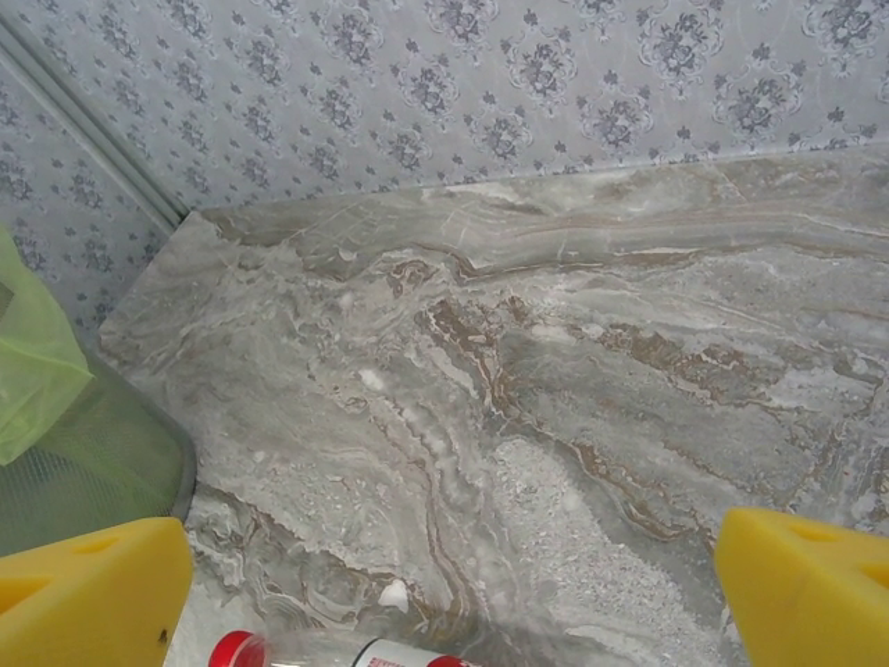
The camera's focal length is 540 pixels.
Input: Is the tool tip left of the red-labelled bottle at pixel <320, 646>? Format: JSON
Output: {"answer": false}
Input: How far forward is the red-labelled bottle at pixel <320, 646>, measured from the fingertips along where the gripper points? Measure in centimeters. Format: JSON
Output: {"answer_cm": 15.5}
